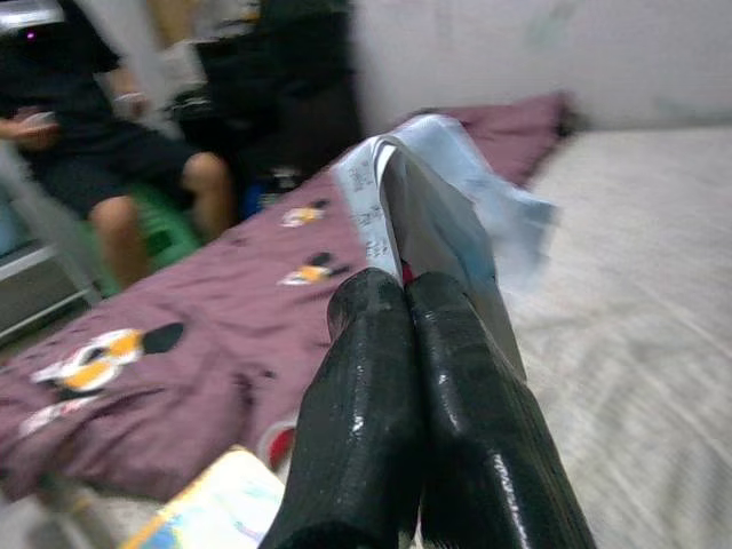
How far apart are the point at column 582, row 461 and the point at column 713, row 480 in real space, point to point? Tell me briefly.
Estimated: 0.104 meters.
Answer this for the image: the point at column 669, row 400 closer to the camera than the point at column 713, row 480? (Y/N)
N
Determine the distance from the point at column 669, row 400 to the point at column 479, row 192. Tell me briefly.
My estimate is 0.476 meters.
